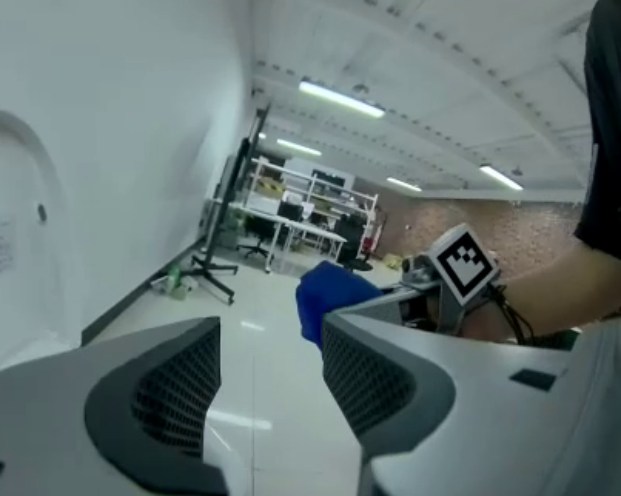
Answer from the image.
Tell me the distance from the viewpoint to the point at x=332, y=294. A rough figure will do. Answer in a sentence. The depth is 267 millimetres.
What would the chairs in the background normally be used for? They are normally used for sitting at a desk while working.
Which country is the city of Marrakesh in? Marrakesh is in Morocco.
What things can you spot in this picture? I can see gripper jaws, a person's arm, a black and white square marker, something blue, desks, office chairs, a stand on wheels and ceiling lights.
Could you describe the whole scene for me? This is a tilted, wide view of a bright indoor workspace with a shiny pale floor and a brick wall at the back. Gripper jaws fill the bottom of the view, and a person's arm reaches in from the right beside a device with a square marker. Farther back there are white desks, shelving and some chairs.
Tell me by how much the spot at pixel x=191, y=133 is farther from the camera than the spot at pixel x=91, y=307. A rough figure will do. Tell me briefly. Estimated 651 millimetres.
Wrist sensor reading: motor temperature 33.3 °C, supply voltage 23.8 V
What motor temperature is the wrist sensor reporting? 33.3 °C
